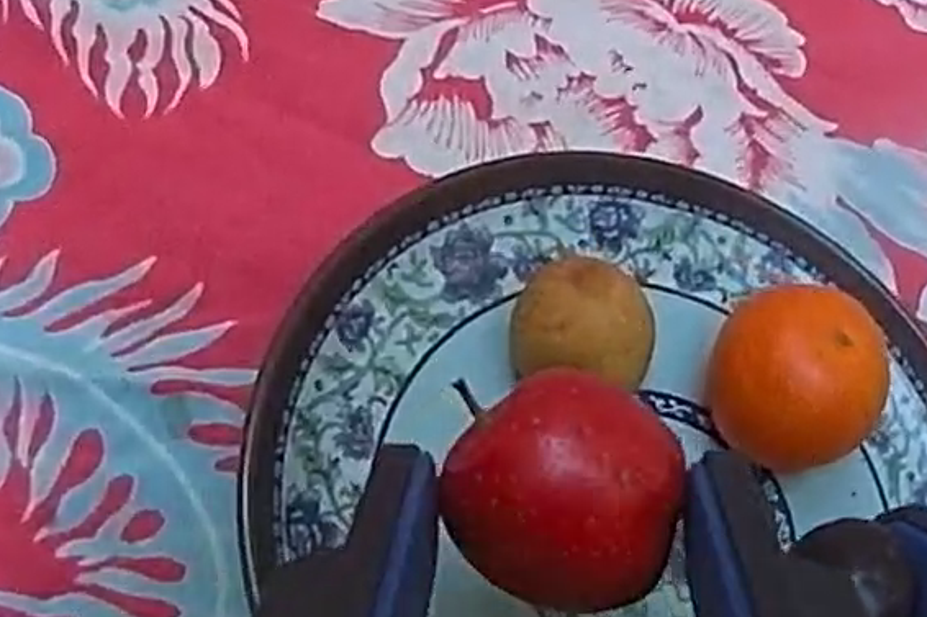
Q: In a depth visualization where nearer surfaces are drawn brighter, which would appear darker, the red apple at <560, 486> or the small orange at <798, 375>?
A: The small orange
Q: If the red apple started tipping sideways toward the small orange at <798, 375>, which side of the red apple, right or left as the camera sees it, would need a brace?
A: Right
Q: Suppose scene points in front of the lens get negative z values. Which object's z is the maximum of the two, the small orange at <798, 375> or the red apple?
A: The red apple
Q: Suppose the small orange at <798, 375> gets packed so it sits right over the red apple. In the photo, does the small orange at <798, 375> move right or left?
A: Left
